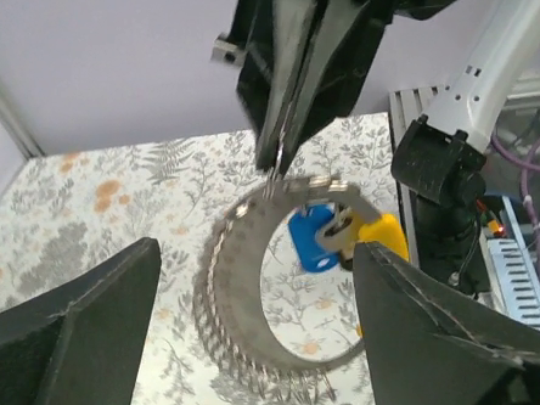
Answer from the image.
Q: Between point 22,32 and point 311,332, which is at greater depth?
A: point 22,32
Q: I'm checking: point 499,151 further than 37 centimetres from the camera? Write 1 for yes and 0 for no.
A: 1
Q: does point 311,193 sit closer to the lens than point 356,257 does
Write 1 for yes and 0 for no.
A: 0
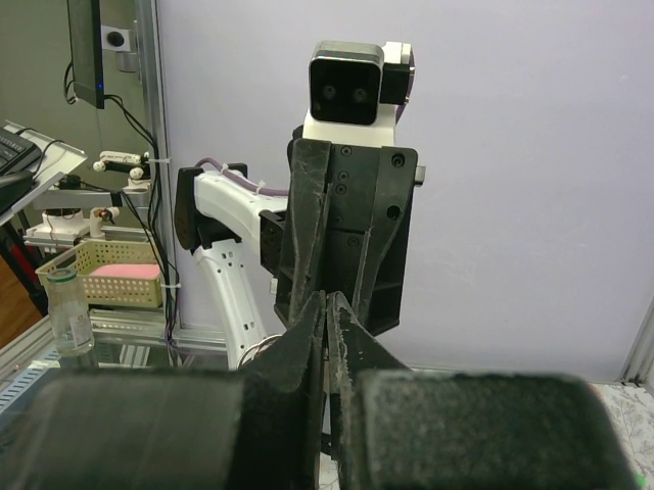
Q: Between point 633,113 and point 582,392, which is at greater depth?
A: point 633,113
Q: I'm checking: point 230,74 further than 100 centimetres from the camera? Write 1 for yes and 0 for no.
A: 0
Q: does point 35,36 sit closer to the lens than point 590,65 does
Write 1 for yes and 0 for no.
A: 0
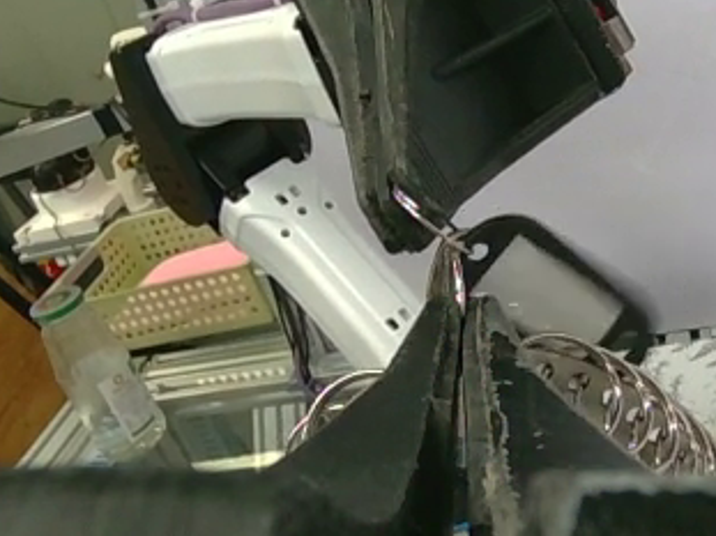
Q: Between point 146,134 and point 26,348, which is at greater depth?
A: point 26,348
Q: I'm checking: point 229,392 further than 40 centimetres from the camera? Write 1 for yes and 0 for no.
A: 1
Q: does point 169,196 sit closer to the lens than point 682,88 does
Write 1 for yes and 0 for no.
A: 1
